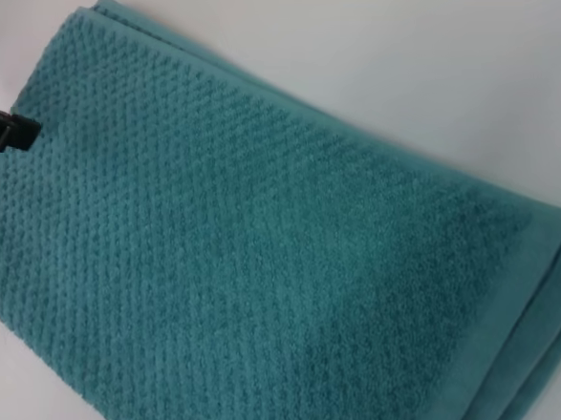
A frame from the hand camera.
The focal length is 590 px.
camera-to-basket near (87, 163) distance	no basket in view
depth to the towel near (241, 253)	28.3 centimetres
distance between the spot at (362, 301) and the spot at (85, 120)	17.6 centimetres
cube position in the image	can't see any cube
